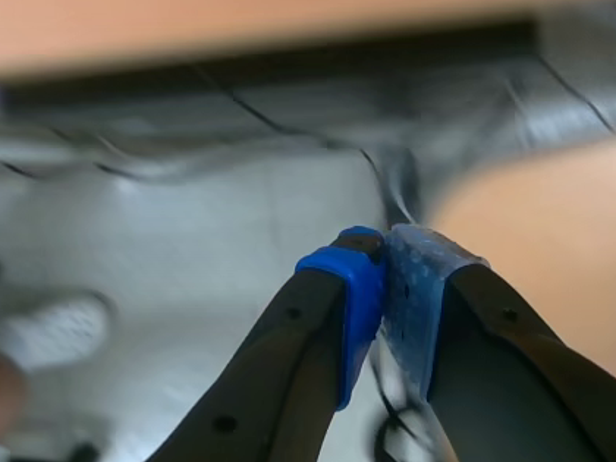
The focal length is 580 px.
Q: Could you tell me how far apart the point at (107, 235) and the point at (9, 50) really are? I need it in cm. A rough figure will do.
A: 81cm.
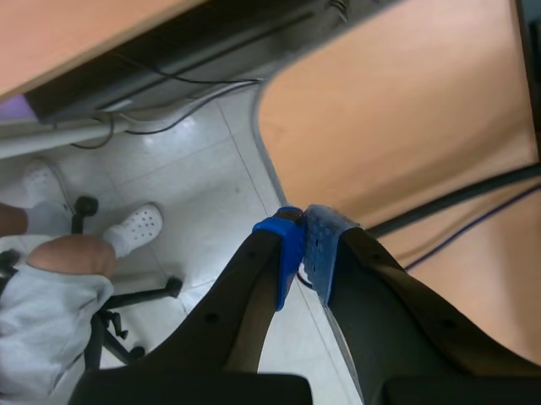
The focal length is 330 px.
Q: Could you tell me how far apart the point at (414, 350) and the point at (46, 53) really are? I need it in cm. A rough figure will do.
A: 39cm.
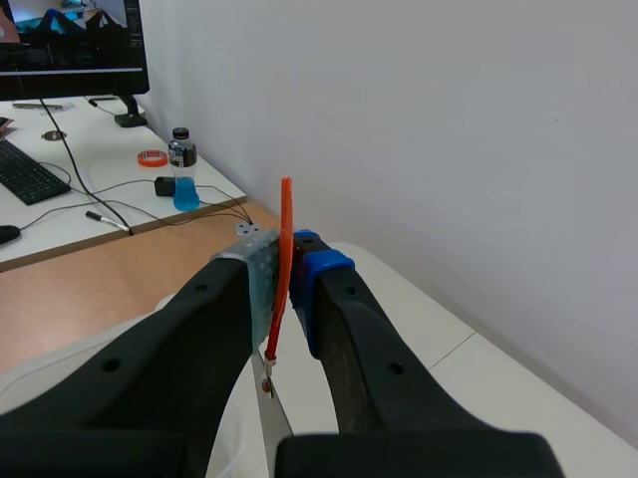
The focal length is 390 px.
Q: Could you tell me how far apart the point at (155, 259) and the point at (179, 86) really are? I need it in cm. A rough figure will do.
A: 70cm.
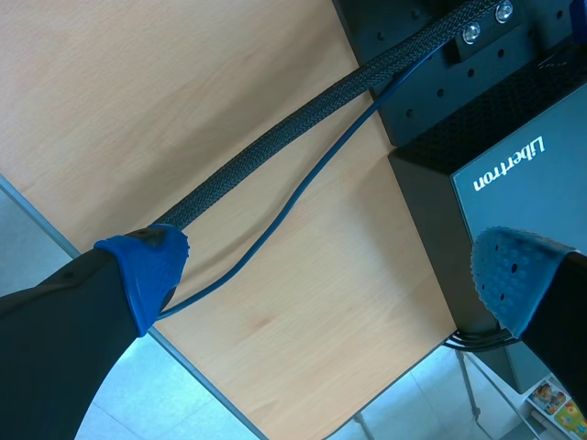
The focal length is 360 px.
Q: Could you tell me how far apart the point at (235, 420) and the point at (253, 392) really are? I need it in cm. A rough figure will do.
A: 112cm.
